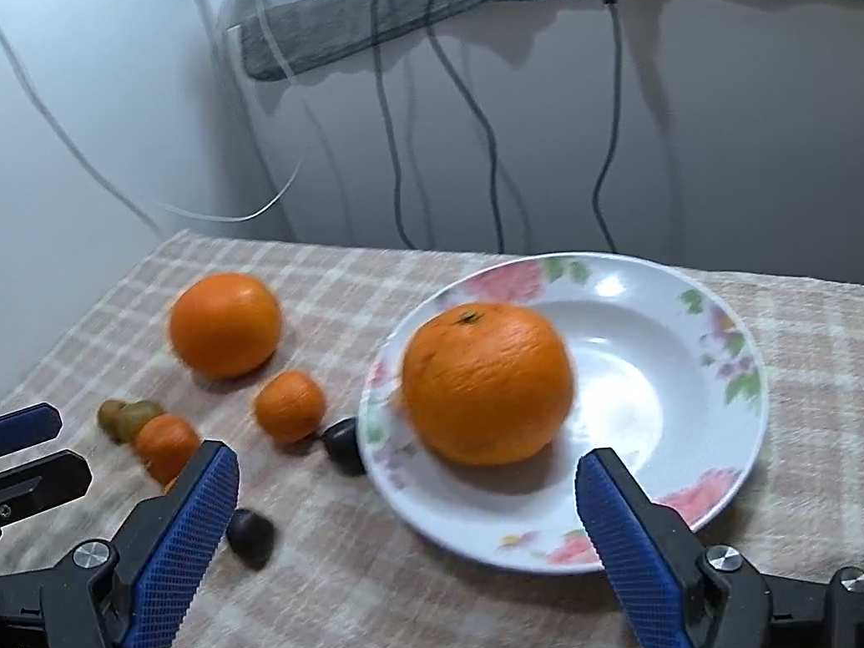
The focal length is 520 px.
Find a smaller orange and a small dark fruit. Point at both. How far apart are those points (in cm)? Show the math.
Smaller orange: at (290, 404), depth ~ 24.6 cm
Small dark fruit: at (341, 437), depth ~ 23.5 cm
Offset across the image ~ 3.0 cm
Depth offset = 24.6 - 23.5 = 1.1 cm
Straight-line distance = sqrt(offset across the image**2 + depth offset**2) = sqrt(3.0**2 + 1.1**2) = 3.2 cm
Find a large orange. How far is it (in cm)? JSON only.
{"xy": [489, 381], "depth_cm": 18.4}
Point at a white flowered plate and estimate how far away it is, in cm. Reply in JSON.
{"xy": [670, 373], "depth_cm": 21.8}
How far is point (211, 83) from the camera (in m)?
0.556
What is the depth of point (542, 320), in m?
0.206
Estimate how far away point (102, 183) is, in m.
0.458
